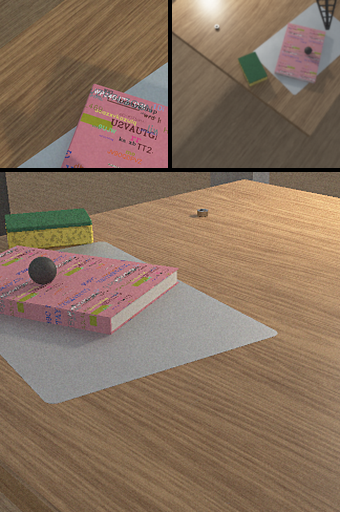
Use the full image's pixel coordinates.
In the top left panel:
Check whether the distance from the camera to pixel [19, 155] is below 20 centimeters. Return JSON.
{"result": false}

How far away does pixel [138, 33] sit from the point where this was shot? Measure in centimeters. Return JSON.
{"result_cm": 37.5}

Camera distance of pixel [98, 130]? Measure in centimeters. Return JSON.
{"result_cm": 29.5}

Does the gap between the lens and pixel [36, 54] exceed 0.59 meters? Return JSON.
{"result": false}

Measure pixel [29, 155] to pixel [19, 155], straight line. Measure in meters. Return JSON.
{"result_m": 0.007}

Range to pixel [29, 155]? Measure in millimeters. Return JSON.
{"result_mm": 299}

